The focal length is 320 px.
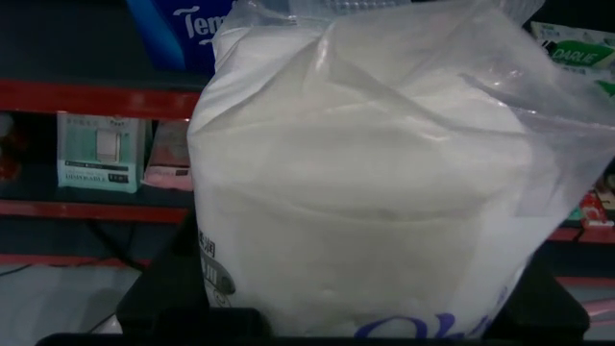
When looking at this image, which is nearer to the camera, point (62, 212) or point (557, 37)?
point (557, 37)

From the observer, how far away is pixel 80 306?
3.435 feet

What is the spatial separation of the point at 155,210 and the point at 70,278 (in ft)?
2.012

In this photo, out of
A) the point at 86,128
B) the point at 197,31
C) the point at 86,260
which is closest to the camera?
the point at 197,31

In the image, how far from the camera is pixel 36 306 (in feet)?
3.440

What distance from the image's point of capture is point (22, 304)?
105.1 centimetres

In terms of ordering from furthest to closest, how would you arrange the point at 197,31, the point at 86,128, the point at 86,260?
1. the point at 86,260
2. the point at 86,128
3. the point at 197,31

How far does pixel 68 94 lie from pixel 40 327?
1.048 m

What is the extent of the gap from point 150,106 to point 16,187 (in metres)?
0.604

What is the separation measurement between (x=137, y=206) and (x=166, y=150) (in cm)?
14.9

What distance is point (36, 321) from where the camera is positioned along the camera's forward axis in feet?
3.382

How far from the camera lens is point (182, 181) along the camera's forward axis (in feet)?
2.484

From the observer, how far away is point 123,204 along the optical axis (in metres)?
0.746

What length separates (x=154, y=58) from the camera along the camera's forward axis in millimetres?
375

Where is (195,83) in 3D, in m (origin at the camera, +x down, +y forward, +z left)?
(-0.110, 0.383, 0.135)

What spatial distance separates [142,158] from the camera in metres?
0.762

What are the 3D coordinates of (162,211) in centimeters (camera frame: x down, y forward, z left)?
(9.3, 76.6, 34.9)

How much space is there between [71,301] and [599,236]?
5.282ft

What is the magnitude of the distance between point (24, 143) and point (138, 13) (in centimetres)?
68.0

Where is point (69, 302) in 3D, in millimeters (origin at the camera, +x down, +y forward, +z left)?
(430, 1052, 793)

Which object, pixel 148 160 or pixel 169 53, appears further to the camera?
pixel 148 160

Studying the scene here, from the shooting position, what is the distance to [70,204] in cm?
73.0

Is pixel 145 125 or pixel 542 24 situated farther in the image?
pixel 145 125
